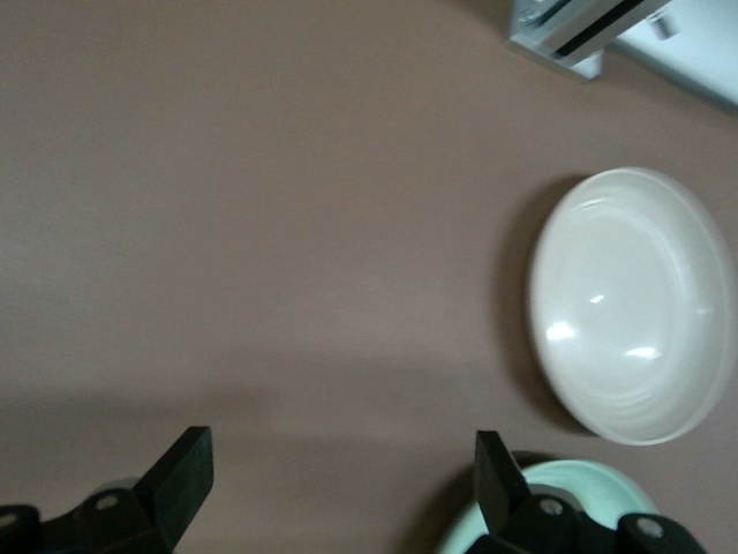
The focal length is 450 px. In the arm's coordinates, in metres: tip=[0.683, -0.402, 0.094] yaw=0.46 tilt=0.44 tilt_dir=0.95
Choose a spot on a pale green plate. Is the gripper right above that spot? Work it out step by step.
Pale green plate: pixel (607, 491)
Where the gripper would land: (288, 410)
Offset right in the image: about 0.218 m
Offset up in the image: about -0.068 m
Image right, in the arm's axes = (cos(yaw), sin(yaw)) = (cos(0.46), sin(0.46)) = (0.896, 0.444)
Image up, in the arm's axes = (-sin(yaw), cos(yaw)) = (-0.444, 0.896)
Move = offset right * image right + offset up * image up = 0.218 * (0.896, 0.444) + (-0.068) * (-0.444, 0.896) = (0.226, 0.036) m
Goal = tip + move = (0.683, -0.402) + (0.226, 0.036) = (0.909, -0.366) m
Length of the move = sqrt(0.226^2 + 0.036^2) = 0.229 m
Lined up (within 0.02 m)? 0.229 >= 0.02, so no
